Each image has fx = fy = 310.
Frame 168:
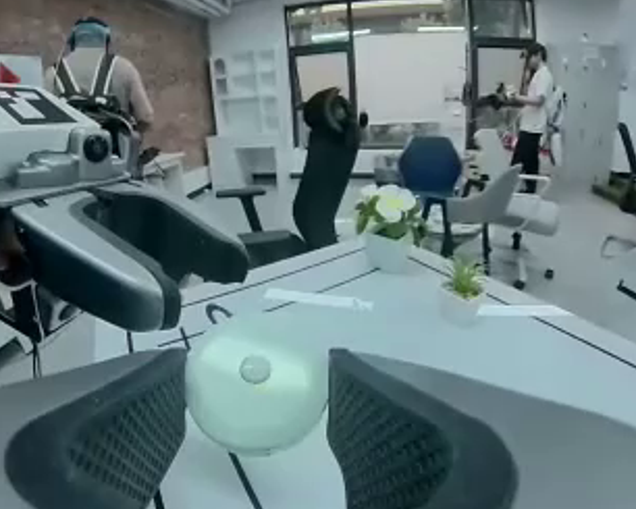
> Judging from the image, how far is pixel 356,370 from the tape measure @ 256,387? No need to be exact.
About 0.04 m
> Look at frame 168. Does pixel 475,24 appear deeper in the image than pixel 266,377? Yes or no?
Yes
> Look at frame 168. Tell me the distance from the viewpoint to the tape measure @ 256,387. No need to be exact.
About 0.11 m
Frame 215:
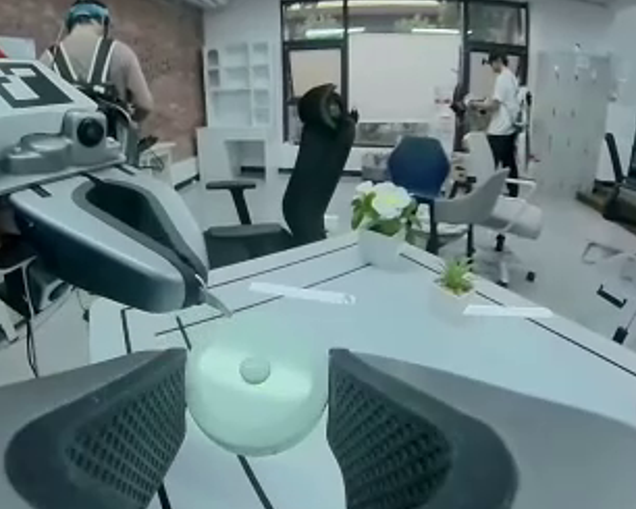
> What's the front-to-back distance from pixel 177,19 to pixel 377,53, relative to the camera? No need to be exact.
About 0.77 m
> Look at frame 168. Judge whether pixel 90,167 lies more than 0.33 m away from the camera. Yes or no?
No
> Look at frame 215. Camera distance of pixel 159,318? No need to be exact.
About 0.42 m
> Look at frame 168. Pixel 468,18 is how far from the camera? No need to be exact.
About 3.34 m
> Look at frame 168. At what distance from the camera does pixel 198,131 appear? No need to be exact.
About 3.72 m
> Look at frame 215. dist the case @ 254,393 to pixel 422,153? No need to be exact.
About 2.36 m
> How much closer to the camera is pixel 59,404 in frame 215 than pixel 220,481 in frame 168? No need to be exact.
0.19 m
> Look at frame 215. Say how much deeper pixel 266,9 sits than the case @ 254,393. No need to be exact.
About 3.27 m
